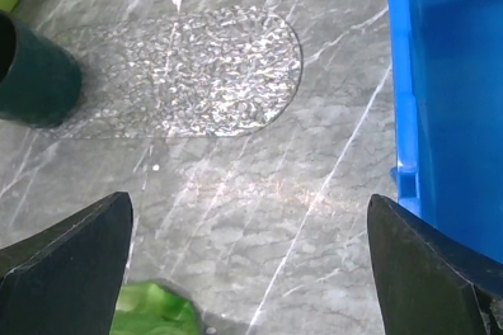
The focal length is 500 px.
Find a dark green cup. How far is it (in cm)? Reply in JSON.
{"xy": [24, 80], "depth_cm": 41.2}
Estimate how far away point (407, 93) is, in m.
0.256
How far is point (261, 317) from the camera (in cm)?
36.8
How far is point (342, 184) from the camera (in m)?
0.371
